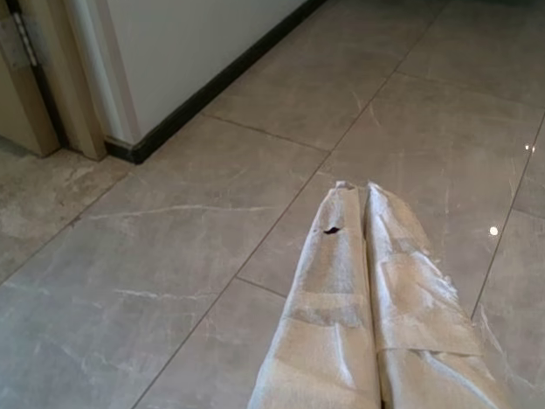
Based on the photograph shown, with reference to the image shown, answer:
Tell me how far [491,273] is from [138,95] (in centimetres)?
80.1

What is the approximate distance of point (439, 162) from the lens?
4.139 ft

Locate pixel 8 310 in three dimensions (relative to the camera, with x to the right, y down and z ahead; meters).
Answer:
(-0.452, 0.183, 0.993)

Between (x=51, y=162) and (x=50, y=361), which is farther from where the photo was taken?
(x=51, y=162)

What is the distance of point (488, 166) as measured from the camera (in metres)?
1.24

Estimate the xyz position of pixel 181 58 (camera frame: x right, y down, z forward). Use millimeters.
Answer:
(-208, -334, 1337)

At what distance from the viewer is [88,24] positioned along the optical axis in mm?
1087

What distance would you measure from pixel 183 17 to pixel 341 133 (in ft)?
1.44

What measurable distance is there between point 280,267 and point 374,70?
77.0cm

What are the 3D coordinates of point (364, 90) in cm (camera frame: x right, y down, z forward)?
(24.2, -29.7, 149.7)

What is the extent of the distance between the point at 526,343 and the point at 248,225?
549mm

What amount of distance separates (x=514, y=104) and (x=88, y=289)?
1099 millimetres

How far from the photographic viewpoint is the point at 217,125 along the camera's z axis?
1400 millimetres

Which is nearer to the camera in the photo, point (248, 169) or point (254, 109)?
point (248, 169)

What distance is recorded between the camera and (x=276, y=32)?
5.553 feet

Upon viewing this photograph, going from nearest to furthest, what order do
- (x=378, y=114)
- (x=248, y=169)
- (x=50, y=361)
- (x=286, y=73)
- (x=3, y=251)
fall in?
(x=50, y=361) → (x=3, y=251) → (x=248, y=169) → (x=378, y=114) → (x=286, y=73)

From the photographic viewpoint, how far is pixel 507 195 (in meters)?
1.17

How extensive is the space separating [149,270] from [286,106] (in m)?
0.60

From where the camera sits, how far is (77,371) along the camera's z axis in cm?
89.5

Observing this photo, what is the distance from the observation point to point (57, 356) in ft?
3.02

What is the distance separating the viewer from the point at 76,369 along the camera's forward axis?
2.946ft

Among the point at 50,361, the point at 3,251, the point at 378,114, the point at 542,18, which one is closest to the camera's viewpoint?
the point at 50,361

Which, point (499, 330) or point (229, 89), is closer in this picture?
point (499, 330)
